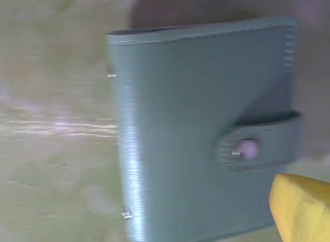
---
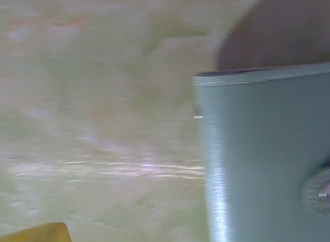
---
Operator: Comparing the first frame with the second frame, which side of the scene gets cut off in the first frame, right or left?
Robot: left
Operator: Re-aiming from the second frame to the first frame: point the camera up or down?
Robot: down
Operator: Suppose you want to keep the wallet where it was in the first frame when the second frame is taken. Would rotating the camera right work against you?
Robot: no
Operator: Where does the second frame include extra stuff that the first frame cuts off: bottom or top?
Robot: top
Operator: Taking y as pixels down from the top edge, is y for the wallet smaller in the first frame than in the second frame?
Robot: yes
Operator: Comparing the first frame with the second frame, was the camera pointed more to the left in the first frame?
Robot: no
